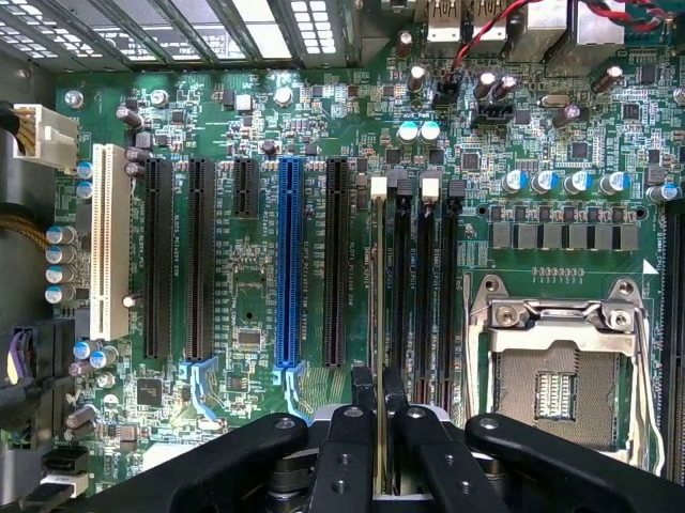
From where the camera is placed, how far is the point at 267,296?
7.51 inches

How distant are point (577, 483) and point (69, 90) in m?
0.243

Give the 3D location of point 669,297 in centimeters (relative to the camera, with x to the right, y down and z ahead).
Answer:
(13.8, 1.5, 17.6)

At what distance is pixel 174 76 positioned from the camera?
0.193 meters

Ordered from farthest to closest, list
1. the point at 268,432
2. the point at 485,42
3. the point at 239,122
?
1. the point at 239,122
2. the point at 485,42
3. the point at 268,432

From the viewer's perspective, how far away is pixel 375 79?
186 millimetres

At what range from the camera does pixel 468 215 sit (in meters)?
0.183

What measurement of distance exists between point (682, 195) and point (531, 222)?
61 mm

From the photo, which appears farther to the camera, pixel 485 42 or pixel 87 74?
pixel 87 74

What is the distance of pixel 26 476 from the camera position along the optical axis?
19.2cm

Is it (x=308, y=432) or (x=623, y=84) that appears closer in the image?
(x=308, y=432)

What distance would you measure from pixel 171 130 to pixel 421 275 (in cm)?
13.1

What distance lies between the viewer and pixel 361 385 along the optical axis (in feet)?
0.445

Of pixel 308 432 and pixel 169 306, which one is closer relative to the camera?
pixel 308 432

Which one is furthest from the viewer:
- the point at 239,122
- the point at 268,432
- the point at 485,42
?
the point at 239,122

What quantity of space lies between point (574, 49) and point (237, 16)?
125mm

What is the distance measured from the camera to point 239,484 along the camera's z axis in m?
0.088

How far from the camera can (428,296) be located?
0.595 feet

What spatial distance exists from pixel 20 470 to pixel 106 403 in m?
0.046

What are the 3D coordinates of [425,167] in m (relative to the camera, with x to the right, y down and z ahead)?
(0.037, -0.041, 0.185)

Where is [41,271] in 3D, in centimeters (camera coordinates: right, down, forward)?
(-14.1, 0.5, 19.5)

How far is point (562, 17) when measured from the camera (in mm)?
153

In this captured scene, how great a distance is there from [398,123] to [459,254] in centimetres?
6.4
